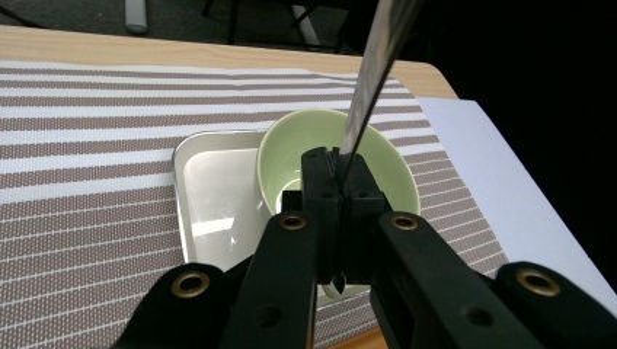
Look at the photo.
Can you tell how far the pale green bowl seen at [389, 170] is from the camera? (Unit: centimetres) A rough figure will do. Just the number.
25
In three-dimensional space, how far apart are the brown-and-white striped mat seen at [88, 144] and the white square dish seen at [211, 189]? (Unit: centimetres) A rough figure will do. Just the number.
10
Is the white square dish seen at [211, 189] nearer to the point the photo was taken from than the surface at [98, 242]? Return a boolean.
False
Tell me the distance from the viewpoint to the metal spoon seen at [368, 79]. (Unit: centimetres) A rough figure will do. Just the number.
7
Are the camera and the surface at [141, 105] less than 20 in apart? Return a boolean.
True
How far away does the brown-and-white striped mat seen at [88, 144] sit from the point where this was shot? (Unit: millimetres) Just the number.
233
